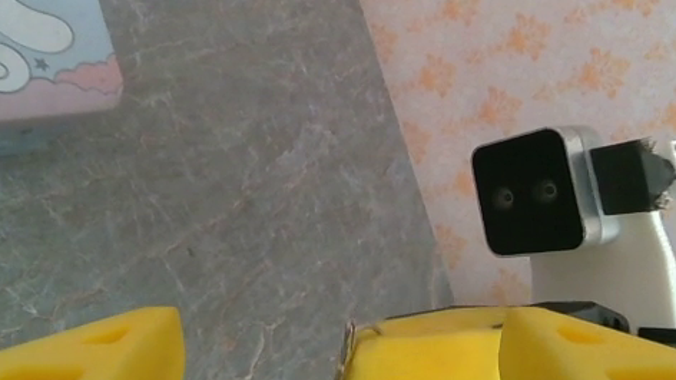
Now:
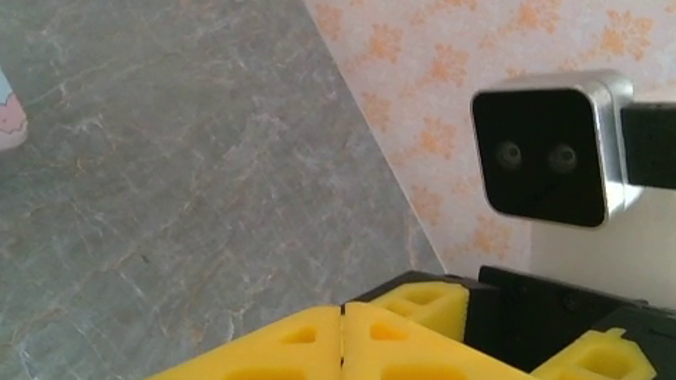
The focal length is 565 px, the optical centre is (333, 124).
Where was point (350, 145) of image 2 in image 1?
[390, 172]
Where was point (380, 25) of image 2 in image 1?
[435, 56]
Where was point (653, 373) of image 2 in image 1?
moved
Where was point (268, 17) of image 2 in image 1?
[332, 27]
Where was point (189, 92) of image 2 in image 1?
[253, 87]
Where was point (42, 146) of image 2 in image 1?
[110, 114]
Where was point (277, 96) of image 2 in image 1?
[331, 108]
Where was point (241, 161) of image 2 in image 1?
[291, 168]
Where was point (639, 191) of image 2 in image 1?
moved
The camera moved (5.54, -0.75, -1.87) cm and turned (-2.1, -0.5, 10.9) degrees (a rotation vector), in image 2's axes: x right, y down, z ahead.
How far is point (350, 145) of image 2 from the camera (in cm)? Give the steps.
Same point in image 1: (390, 172)
Lens distortion: small
Without the rotation = (390, 172) rotated by (2.1, 0.5, -10.9) degrees = (401, 139)
Parallax in x = 401 - 350 = 51 px
Pixels from centre = 401 - 333 = 68 px
Depth = (focal length × move right - pixels from centre × move ahead) / parallax = (565 × 5.54 - 68 × (-1.87)) / 51 = (3130.1 - (-127.16)) / 51 = 3257.26 / 51 = 63.9 cm
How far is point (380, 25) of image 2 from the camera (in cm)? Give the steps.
Same point in image 1: (435, 56)
Lens distortion: small
Without the rotation = (435, 56) rotated by (2.1, 0.5, -10.9) degrees = (424, 16)
Parallax in x = 424 - 380 = 44 px
Pixels from centre = 424 - 333 = 91 px
Depth = (focal length × move right - pixels from centre × move ahead) / parallax = (565 × 5.54 - 91 × (-1.87)) / 44 = (3130.1 - (-170.17)) / 44 = 3300.27 / 44 = 75.0 cm
